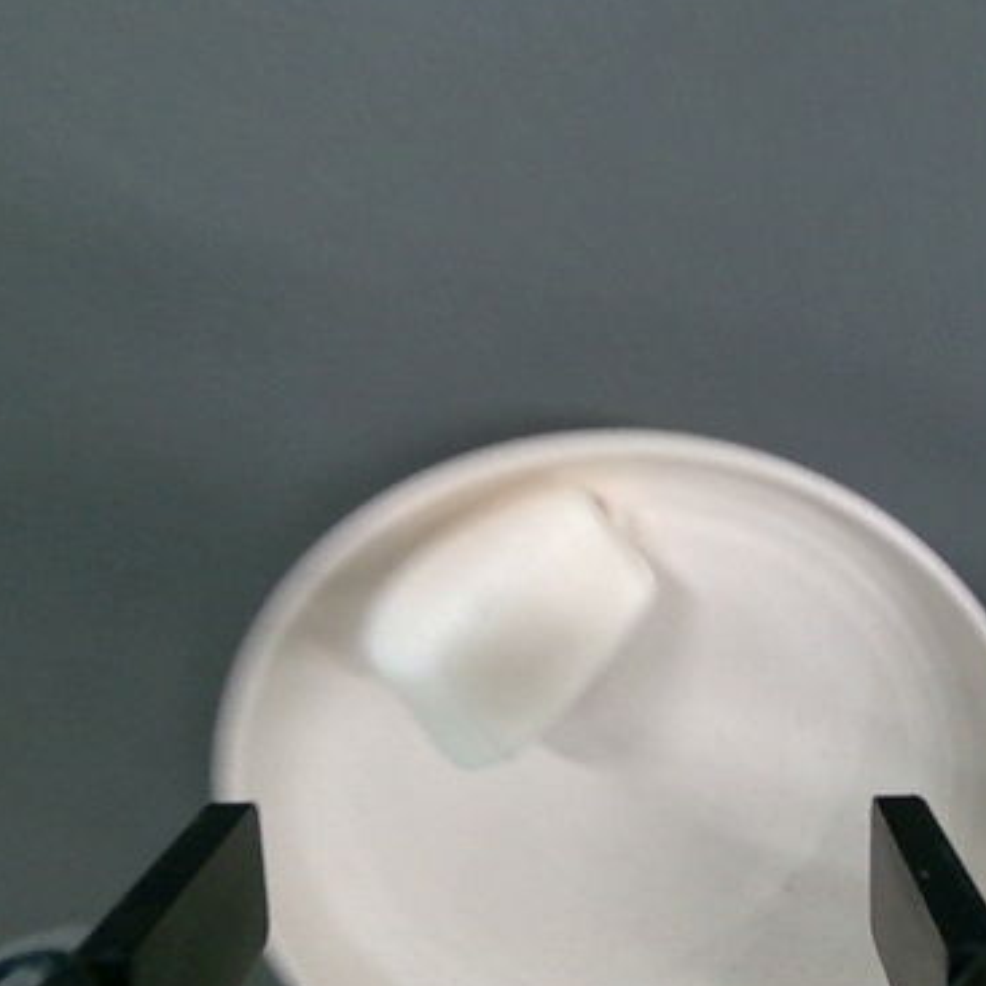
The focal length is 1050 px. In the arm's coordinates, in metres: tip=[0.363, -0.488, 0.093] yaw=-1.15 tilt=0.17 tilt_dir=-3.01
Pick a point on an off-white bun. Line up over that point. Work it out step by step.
Off-white bun: pixel (509, 624)
Spot straight below the gripper: (612, 641)
Gap right in the image ≈ -0.024 m
Gap up in the image ≈ 0.004 m
Image right, in the arm's axes = (cos(yaw), sin(yaw)) = (cos(-1.15), sin(-1.15)) = (0.408, -0.913)
Image up, in the arm's axes = (-sin(yaw), cos(yaw)) = (0.913, 0.408)
Move = gap right × image right + gap up × image up = -0.024 × (0.408, -0.913) + 0.004 × (0.913, 0.408) = (-0.006, 0.024) m
Target = tip + move = (0.363, -0.488) + (-0.006, 0.024) = (0.357, -0.464) m
Length of the move = √((-0.006)² + 0.024²) = 0.025 m
Lined up before the move (within 0.02 m)? 0.025 ≥ 0.02, so no
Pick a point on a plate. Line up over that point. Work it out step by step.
Plate: pixel (737, 866)
Spot straight below the gripper: (612, 641)
Gap right in the image ≈ 0.031 m
Gap up in the image ≈ -0.066 m
Image right, in the arm's axes = (cos(yaw), sin(yaw)) = (cos(-1.15), sin(-1.15)) = (0.408, -0.913)
Image up, in the arm's axes = (-sin(yaw), cos(yaw)) = (0.913, 0.408)
Move = gap right × image right + gap up × image up = 0.031 × (0.408, -0.913) + (-0.066) × (0.913, 0.408) = (-0.048, -0.055) m
Target = tip + move = (0.363, -0.488) + (-0.048, -0.055) = (0.315, -0.543) m
Length of the move = √((-0.048)² + (-0.055)²) = 0.073 m
Lined up before the move (within 0.02 m)? 0.073 ≥ 0.02, so no
